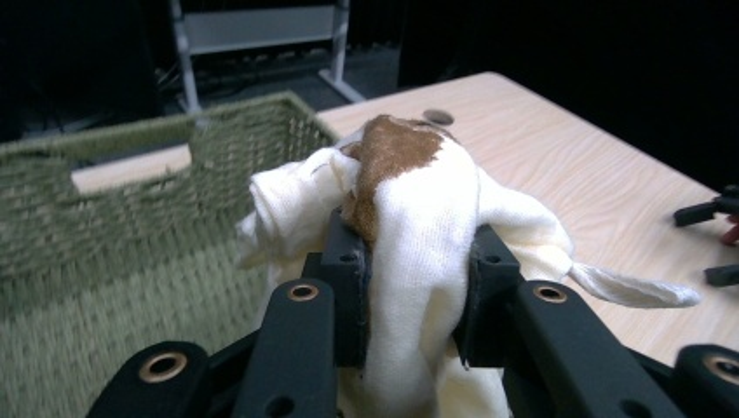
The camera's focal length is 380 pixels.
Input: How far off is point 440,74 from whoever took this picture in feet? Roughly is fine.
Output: 6
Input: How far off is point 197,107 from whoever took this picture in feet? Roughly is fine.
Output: 5
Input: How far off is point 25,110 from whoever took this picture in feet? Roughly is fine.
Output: 4
